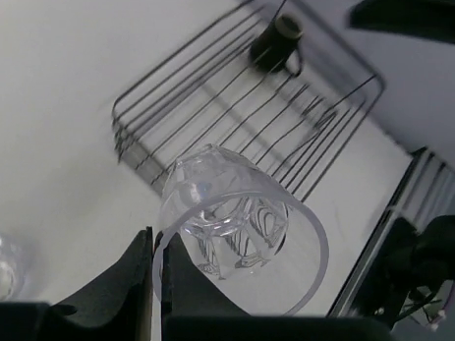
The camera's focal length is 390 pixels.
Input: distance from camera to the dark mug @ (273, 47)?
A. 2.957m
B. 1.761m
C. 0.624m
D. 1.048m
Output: C. 0.624m
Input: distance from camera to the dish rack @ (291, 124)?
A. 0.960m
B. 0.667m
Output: B. 0.667m
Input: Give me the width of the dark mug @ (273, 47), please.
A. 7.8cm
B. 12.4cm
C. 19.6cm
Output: A. 7.8cm
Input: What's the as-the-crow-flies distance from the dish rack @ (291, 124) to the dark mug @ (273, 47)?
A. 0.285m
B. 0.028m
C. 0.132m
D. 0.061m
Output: C. 0.132m
